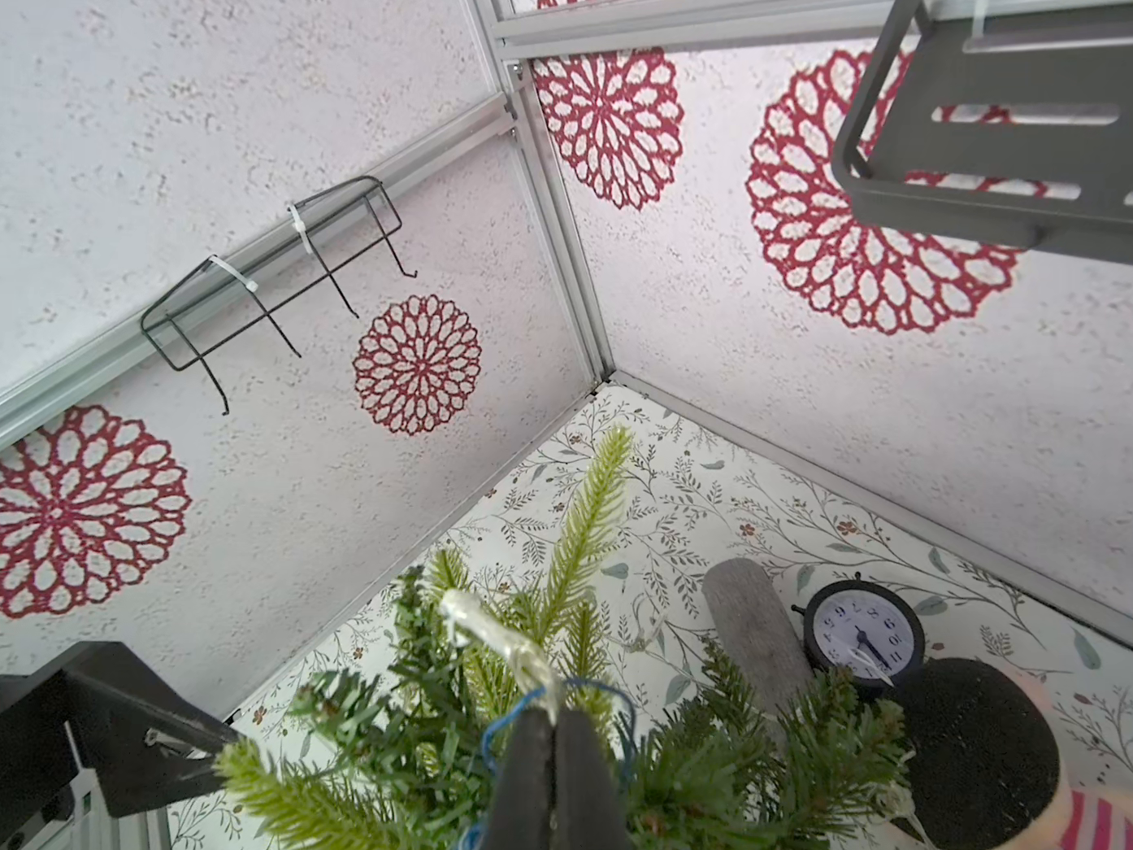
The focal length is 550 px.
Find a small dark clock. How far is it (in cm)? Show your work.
Pixel: (861, 621)
Endpoints: (812, 664), (906, 604)
Size in pixels = √((906 − 812)² + (664 − 604)²) = 112 px
True size ≈ 9.1 cm
Depth = focal length × true size / size in pixels = 550 × 9.1 / 112 = 44.7 cm
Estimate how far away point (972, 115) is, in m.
0.28
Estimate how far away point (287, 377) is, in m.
0.59
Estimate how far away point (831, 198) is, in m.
0.43
